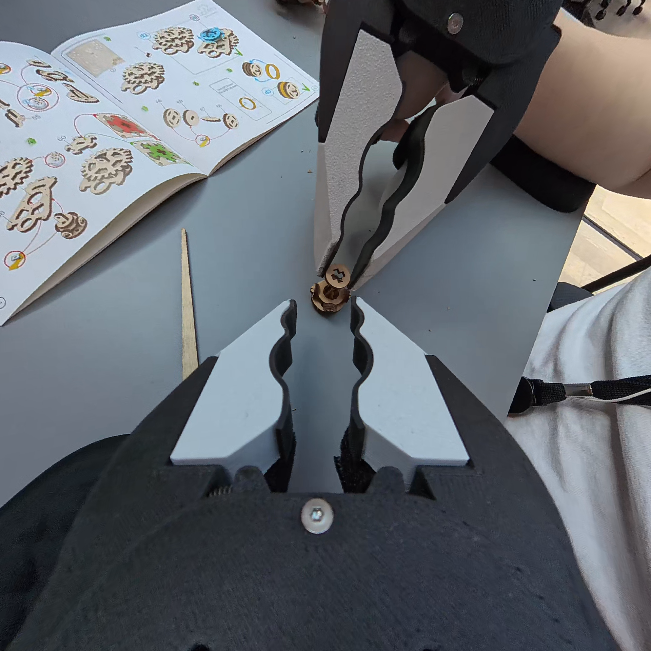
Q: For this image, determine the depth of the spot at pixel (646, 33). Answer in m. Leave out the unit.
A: 2.761
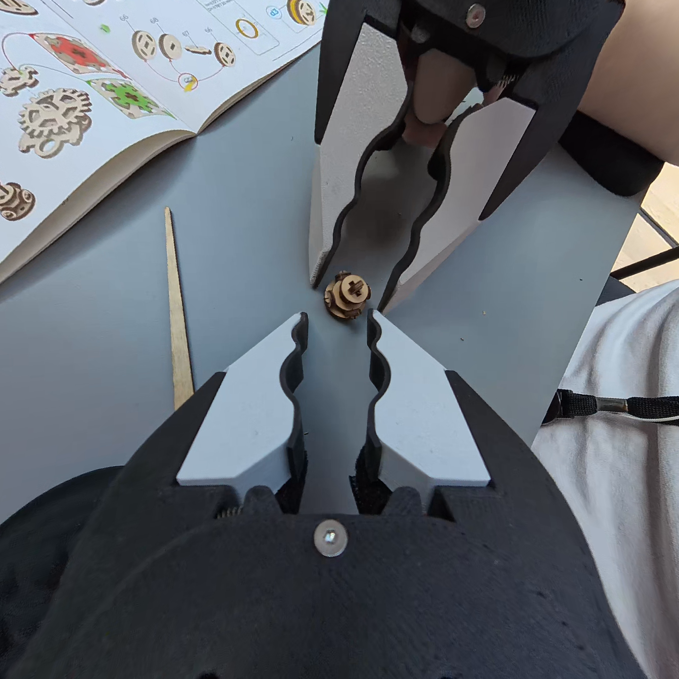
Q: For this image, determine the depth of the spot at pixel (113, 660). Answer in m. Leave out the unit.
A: 0.038
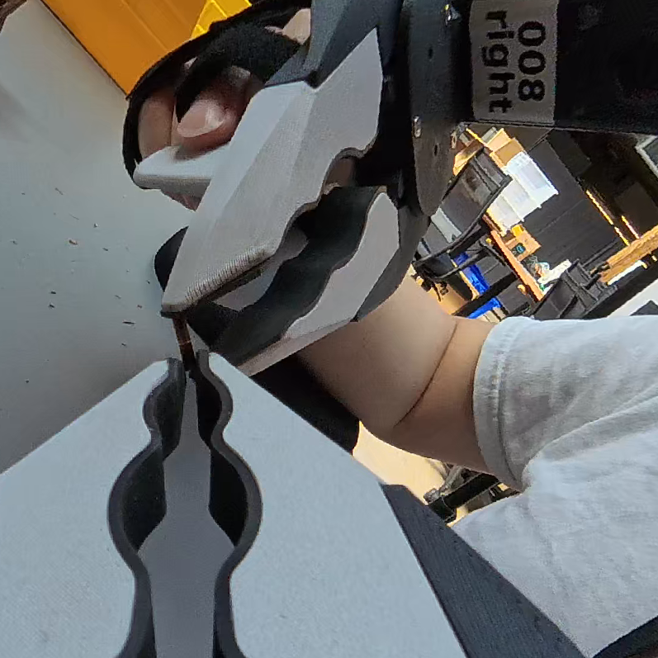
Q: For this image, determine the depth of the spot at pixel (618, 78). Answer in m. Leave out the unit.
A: 0.230
